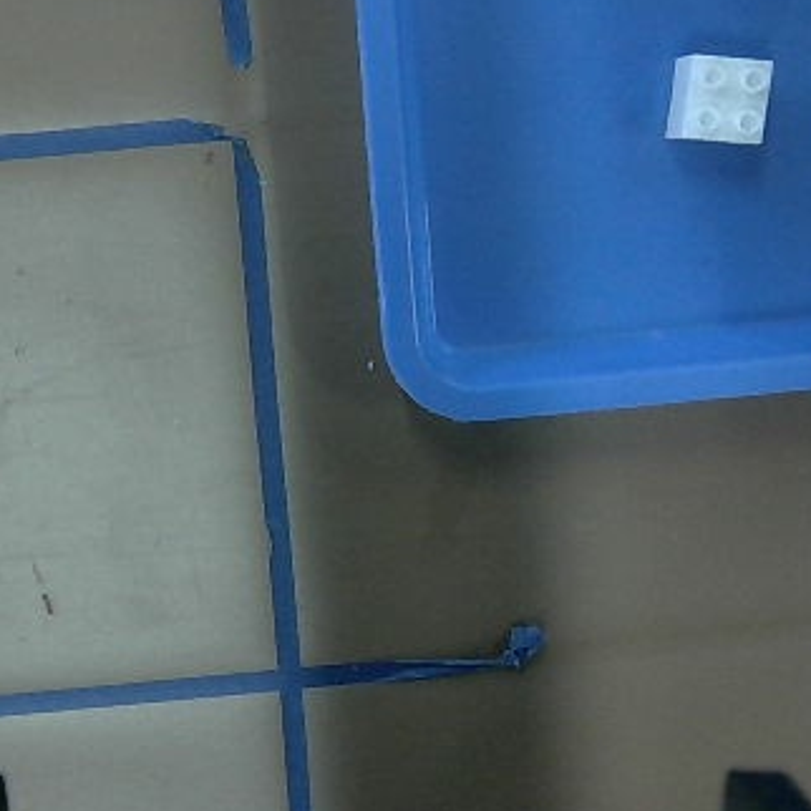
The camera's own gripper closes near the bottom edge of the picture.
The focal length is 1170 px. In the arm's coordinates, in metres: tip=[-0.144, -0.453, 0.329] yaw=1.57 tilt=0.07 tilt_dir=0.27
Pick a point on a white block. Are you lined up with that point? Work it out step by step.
White block: pixel (719, 91)
Going straight down, the gripper lands at: (296, 366)
Offset right in the image: about 0.166 m
Offset up in the image: about 0.111 m
Image right, in the arm's axes = (cos(yaw), sin(yaw)) = (cos(1.57), sin(1.57)) = (0.001, 1.000)
Image up, in the arm's axes = (-sin(yaw), cos(yaw)) = (-1.000, 0.001)
Move = offset right * image right + offset up * image up = 0.166 * (0.001, 1.000) + 0.111 * (-1.000, 0.001) = (-0.111, 0.166) m
New position = tip + move = (-0.144, -0.453) + (-0.111, 0.166) = (-0.255, -0.287) m
Length of the move = sqrt((-0.111)^2 + 0.166^2) = 0.200 m
Lined up (within 0.02 m)? 0.200 >= 0.02, so no
